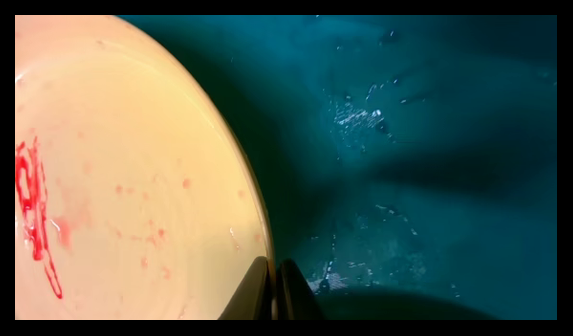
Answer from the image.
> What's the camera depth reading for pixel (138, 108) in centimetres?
It's 11.5 cm away.
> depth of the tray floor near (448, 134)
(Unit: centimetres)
It's roughly 10.2 cm from the lens.
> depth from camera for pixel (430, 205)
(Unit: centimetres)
It's about 11.0 cm away.
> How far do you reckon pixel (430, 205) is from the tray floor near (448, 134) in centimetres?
Around 2.5 cm, point to point.
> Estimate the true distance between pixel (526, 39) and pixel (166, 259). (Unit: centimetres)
13.7 cm
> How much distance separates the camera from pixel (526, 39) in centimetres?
Estimated at 8.8 cm.
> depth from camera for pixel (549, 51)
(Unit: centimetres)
8.7 cm or so.
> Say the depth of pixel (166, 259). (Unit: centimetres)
About 11.7 cm.
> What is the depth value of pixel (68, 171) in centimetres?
The camera is 12.9 cm from pixel (68, 171).
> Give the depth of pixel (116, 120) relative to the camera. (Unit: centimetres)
Roughly 11.8 cm from the viewpoint.
